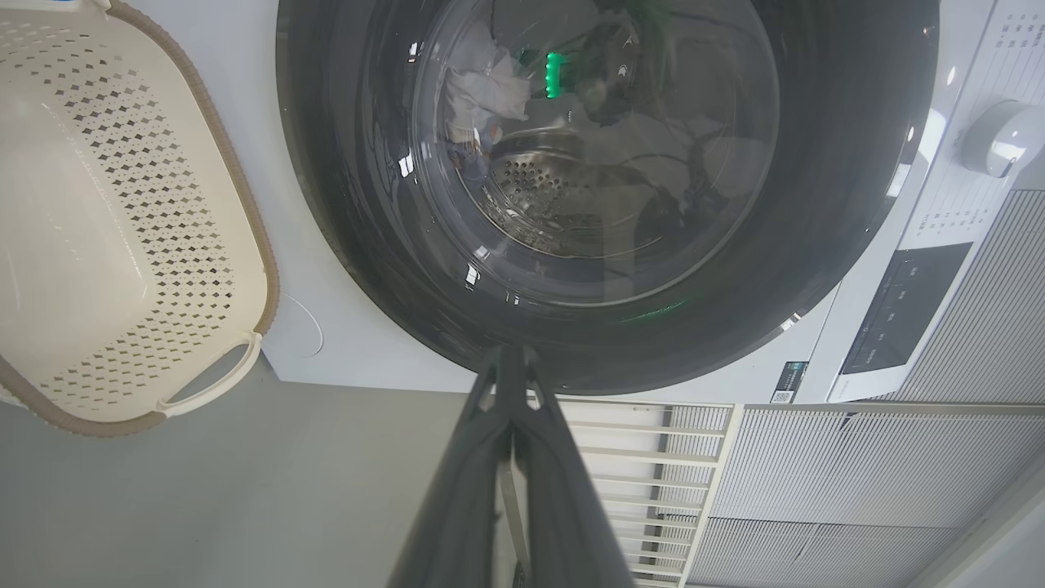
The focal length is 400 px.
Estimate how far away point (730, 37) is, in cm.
27.1
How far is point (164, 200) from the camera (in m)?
0.372
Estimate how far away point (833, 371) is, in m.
0.415
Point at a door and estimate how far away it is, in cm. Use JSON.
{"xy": [833, 162], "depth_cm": 27.1}
